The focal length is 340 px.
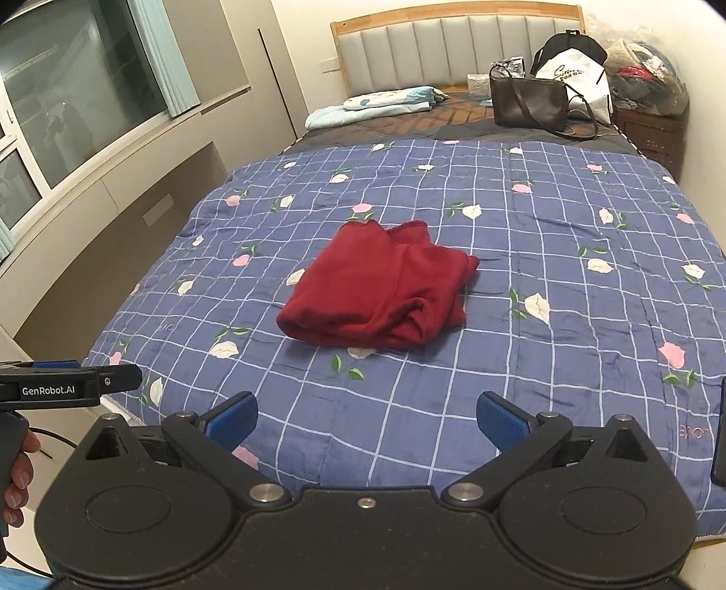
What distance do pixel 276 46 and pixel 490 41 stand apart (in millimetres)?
1431

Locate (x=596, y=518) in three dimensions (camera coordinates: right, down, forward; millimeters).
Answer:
(41, 36, 42)

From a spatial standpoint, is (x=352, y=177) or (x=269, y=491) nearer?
(x=269, y=491)

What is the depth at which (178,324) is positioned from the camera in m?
0.64

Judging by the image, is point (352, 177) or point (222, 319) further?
point (352, 177)

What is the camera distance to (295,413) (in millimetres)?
446

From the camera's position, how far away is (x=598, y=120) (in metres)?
0.95

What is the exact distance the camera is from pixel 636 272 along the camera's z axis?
457mm

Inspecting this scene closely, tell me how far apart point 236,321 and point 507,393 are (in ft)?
1.57

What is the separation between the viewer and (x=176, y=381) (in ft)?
1.75

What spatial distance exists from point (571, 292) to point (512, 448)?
0.49 m

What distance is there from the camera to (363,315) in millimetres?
475

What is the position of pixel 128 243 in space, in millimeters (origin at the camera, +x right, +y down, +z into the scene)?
(-1394, -407, 1599)

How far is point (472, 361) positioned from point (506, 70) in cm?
176.0

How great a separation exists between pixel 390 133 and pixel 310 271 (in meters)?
0.98

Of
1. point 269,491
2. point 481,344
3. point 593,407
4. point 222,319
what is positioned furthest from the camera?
point 222,319

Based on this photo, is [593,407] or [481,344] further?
[481,344]

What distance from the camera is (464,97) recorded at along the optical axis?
4.839 feet

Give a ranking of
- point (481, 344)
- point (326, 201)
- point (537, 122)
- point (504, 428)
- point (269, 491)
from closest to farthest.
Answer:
point (269, 491), point (504, 428), point (481, 344), point (326, 201), point (537, 122)

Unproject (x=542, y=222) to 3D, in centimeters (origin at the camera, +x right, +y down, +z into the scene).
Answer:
(35.4, -18.3, 60.5)

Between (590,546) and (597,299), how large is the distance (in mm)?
527

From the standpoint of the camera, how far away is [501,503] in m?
0.05

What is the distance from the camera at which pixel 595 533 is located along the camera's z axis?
0.04m
